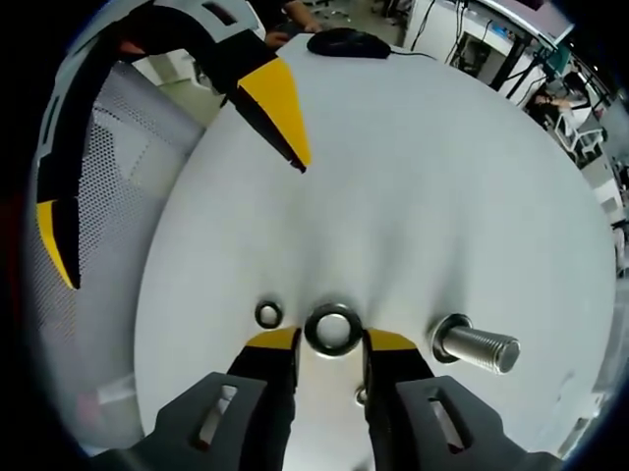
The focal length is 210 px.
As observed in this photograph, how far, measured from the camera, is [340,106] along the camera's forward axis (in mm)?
165

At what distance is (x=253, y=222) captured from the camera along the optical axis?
0.459ft

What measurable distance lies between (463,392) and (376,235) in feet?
0.354

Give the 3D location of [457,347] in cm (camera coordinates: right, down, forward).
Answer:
(7.7, 6.1, 8.8)

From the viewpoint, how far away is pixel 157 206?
0.149m

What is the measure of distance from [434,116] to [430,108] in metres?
0.013

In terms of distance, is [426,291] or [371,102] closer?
[426,291]

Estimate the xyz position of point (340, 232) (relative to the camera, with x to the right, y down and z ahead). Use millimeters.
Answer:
(12, -5, 136)

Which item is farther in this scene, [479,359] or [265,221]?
[265,221]

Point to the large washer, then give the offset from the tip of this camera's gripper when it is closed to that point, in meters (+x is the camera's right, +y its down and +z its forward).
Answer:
(333,329), offset (0.003, -0.006, -0.004)

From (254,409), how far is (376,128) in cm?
19.7

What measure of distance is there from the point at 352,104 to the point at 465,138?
4.71 inches

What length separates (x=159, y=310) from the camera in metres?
0.126

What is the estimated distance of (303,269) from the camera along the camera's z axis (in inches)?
5.17

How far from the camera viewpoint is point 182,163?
0.159 meters

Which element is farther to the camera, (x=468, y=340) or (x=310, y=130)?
(x=310, y=130)

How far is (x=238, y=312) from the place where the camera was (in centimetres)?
12.5

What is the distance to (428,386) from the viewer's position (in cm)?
5.1
